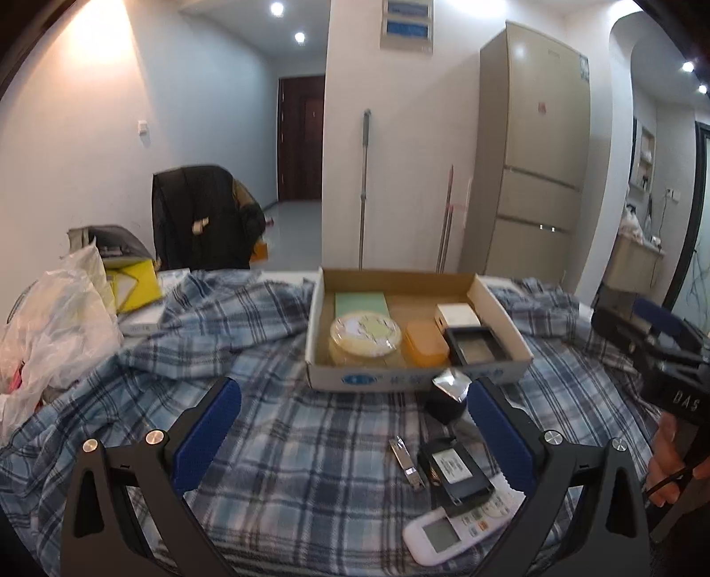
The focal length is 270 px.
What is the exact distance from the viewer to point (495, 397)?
85 millimetres

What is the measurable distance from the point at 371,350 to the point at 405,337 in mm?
88

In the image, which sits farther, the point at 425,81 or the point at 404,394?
the point at 425,81

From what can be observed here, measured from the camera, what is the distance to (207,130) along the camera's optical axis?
75.58 inches

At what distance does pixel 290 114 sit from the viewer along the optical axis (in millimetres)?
3430

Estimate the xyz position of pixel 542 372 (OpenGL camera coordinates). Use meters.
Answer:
(0.239, -0.092, -0.278)

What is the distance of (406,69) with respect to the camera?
116.3cm

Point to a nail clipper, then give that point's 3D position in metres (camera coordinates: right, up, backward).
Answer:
(406, 464), at (0.041, -0.131, -0.187)

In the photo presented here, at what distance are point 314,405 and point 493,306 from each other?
0.261m

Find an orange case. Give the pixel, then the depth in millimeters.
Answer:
(425, 343), 292 millimeters

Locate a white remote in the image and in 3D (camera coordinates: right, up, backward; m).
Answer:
(462, 519), at (0.074, -0.153, -0.132)

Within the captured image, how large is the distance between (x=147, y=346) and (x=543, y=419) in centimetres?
42.4

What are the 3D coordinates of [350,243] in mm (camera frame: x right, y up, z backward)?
(-30, 371, -1771)

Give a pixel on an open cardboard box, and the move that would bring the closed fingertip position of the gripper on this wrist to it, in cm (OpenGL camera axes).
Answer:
(391, 378), offset (3.4, -3.8, -11.2)

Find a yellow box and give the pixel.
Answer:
(133, 284)

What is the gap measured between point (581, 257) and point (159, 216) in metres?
2.460

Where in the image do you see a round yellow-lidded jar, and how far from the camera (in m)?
(365, 336), 0.254 m

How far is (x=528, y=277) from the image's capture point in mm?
1276

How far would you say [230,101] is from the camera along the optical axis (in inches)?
84.00

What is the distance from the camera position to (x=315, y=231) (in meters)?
2.923

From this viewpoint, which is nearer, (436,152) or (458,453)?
(458,453)

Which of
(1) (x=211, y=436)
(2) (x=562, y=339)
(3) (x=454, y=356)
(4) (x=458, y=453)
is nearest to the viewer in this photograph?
(1) (x=211, y=436)

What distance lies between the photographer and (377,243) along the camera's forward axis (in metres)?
1.760
